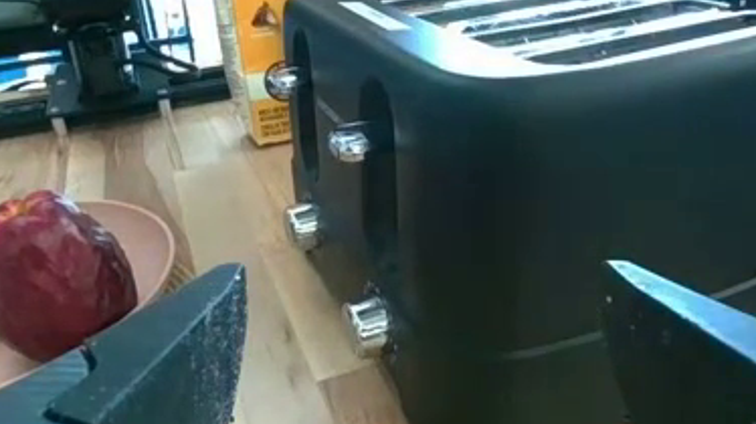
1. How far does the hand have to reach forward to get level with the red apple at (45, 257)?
17.8 cm.
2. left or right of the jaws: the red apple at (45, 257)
Left.
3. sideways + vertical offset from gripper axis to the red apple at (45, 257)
16.2 cm to the left and 8.8 cm down.
